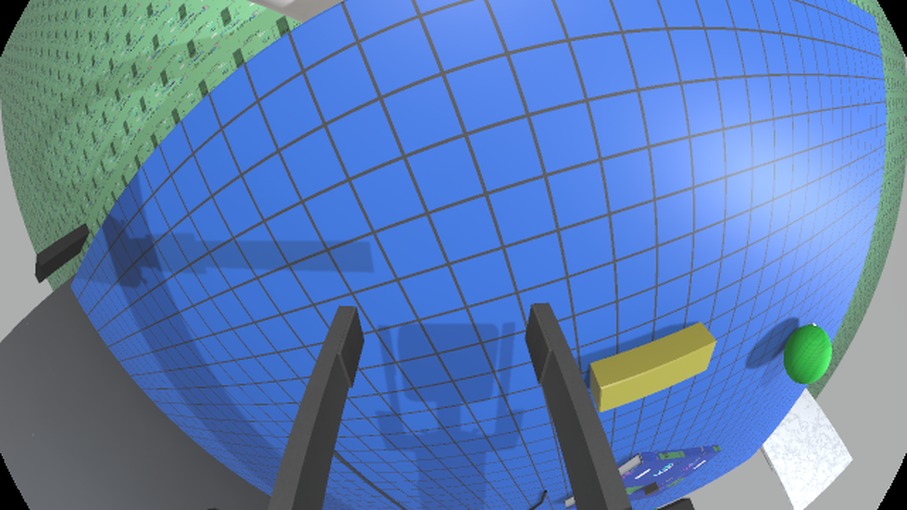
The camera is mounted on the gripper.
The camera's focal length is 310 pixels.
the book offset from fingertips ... right by 0.257 metres, down by 0.280 metres, forward by 0.016 metres
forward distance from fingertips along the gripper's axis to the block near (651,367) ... 0.019 metres
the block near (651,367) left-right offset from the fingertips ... right by 0.130 metres
